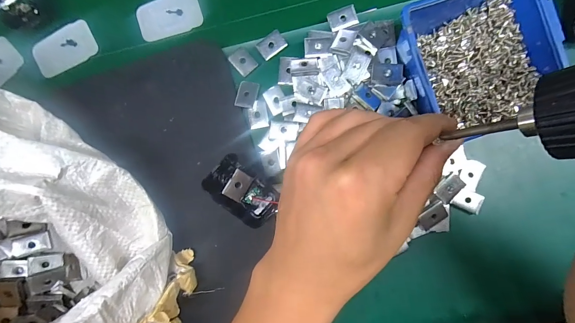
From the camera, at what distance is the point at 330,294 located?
146mm

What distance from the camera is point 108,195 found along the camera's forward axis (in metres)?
0.247

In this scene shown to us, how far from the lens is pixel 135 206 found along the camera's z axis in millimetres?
259

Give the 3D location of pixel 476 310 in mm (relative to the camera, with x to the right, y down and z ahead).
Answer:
(185, 146, 275)

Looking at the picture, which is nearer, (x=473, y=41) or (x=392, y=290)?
(x=473, y=41)

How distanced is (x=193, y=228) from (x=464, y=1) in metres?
0.338

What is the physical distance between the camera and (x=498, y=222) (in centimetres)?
28.4

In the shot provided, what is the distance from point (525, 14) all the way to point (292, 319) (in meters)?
0.302

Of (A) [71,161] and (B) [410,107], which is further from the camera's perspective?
(B) [410,107]

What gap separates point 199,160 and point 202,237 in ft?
0.260

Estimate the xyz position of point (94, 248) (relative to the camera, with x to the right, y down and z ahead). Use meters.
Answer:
(-0.166, 0.075, 0.241)

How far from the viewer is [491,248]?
28.5 centimetres

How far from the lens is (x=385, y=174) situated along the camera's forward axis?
0.396 feet

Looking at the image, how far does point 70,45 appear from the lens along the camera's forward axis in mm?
314

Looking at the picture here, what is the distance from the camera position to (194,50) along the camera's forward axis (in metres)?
0.298

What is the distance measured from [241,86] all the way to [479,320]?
32.9 centimetres

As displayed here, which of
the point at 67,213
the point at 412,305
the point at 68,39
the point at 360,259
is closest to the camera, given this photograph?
the point at 360,259

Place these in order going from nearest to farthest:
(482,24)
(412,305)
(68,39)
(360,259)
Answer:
(360,259) → (482,24) → (412,305) → (68,39)

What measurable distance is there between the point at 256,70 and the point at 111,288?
0.232 metres

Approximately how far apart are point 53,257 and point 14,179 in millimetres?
116

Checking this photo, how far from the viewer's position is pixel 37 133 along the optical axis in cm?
24.5

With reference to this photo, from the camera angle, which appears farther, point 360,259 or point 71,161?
point 71,161

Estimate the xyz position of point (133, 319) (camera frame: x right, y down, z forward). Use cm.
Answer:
(-13.0, 13.4, 23.7)
